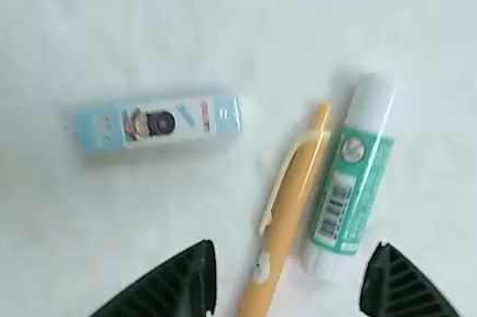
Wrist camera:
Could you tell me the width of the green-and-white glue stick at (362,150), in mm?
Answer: 21 mm
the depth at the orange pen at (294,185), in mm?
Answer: 210 mm
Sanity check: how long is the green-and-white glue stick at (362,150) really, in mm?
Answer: 87 mm
